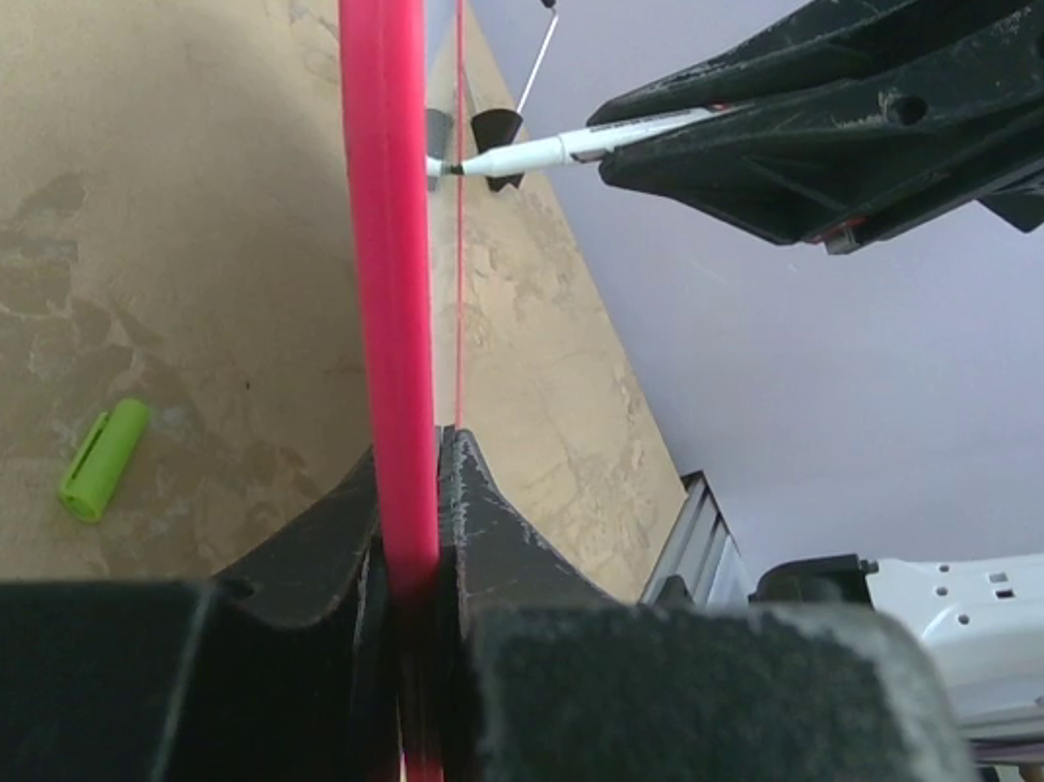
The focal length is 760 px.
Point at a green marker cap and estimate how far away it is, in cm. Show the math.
Pixel: (90, 485)
Edge pixels: (73, 514), (130, 399)
Apparent size = √((130 − 73)² + (514 − 399)²) = 128 px
Actual size ≈ 4.2 cm
Distance = focal length × actual size / apparent size = 760 × 4.2 / 128 = 24.9 cm
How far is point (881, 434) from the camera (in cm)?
70.3
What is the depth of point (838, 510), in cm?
73.3
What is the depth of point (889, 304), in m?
0.679
